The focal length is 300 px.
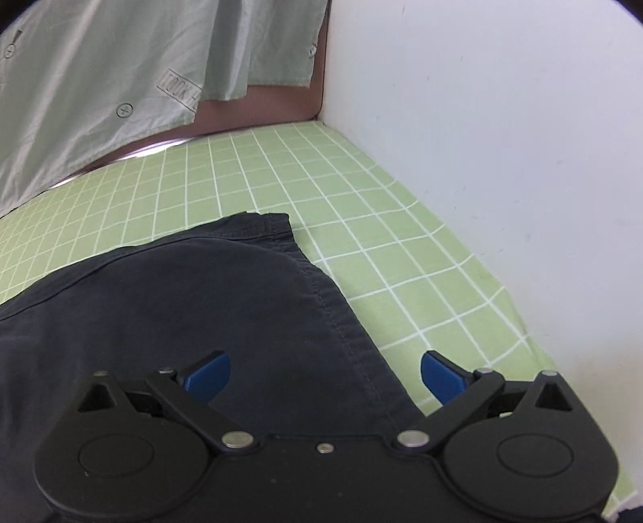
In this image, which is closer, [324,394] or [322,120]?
[324,394]

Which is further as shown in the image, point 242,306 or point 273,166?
point 273,166

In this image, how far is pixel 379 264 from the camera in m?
0.27

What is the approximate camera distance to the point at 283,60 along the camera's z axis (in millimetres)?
424

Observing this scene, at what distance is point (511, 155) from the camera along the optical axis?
19.6 centimetres

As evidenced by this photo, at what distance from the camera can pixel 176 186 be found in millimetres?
352

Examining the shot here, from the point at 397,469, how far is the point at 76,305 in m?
0.28

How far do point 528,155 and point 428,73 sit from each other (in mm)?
147

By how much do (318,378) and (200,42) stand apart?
50.1cm

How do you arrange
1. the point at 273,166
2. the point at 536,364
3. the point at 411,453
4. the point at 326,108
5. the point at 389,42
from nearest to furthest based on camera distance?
the point at 411,453
the point at 536,364
the point at 389,42
the point at 273,166
the point at 326,108

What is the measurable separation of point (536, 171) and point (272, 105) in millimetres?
465

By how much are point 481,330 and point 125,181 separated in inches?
19.64

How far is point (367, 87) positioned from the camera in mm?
357

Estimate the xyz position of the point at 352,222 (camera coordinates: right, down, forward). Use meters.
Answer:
(0.025, -0.059, 0.307)

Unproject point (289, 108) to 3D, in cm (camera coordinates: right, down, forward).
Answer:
(-7.4, -31.9, 49.1)

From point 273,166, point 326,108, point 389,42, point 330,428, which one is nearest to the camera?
point 330,428

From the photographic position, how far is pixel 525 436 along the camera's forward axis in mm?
49

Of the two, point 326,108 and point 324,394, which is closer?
point 324,394

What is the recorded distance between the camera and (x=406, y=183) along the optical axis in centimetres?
34.8

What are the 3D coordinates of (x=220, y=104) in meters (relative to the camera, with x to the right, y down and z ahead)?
(-0.192, -0.309, 0.441)

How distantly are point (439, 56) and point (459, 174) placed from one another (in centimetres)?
12.8

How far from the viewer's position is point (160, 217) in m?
0.30

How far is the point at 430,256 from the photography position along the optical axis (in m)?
0.28
